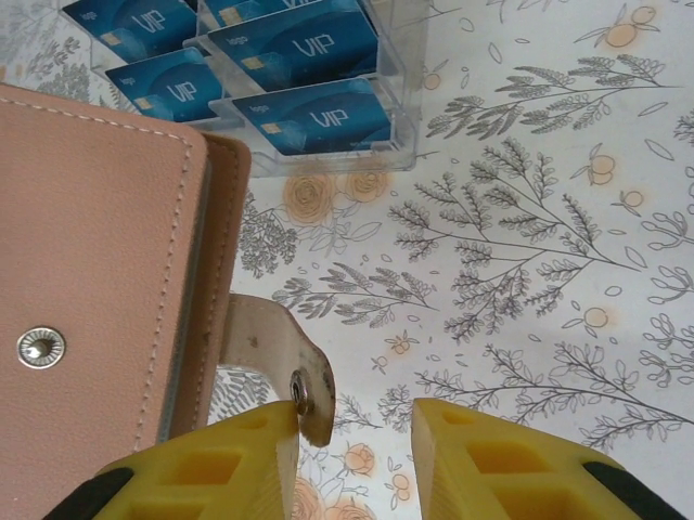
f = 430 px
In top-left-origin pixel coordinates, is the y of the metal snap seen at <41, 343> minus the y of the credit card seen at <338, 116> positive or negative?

positive

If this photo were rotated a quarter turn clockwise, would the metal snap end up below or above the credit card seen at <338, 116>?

above

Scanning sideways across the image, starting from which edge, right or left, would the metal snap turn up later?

right

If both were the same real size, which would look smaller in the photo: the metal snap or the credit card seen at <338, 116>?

the credit card

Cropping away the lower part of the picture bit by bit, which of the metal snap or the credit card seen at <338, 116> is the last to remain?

the credit card

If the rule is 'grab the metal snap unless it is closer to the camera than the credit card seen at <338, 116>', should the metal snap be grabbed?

no

